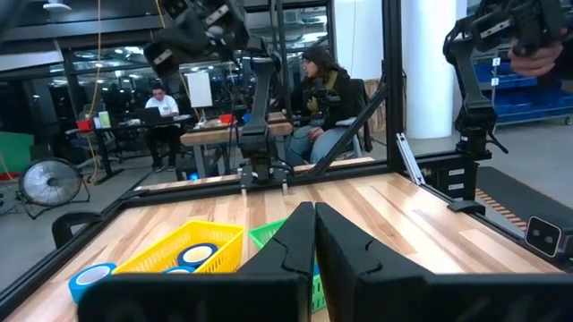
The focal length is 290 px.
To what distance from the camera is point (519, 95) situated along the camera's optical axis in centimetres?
428.9

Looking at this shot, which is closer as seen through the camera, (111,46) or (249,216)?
(249,216)

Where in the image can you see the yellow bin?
(231, 234)

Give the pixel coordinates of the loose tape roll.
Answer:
[89, 277]

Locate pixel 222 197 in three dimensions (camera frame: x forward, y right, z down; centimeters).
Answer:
(74.7, -17.0, 8.5)

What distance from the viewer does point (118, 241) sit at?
1.849 ft

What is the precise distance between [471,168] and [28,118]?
5.265 m

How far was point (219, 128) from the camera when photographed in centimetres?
199.0

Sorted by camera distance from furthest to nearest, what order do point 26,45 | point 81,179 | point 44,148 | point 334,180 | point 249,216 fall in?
point 26,45
point 44,148
point 81,179
point 334,180
point 249,216

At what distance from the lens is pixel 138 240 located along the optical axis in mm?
564

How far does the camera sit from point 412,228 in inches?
19.58

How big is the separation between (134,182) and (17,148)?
1.618 metres

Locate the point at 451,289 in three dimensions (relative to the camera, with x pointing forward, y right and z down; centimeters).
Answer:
(3.5, 2.0, 1.5)

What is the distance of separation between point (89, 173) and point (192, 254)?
445.7 cm

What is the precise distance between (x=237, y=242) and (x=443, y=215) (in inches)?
14.82

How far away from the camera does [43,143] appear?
155.95 inches

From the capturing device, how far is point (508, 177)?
9.121 ft

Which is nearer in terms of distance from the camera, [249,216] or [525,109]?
[249,216]

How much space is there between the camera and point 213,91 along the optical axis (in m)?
2.494
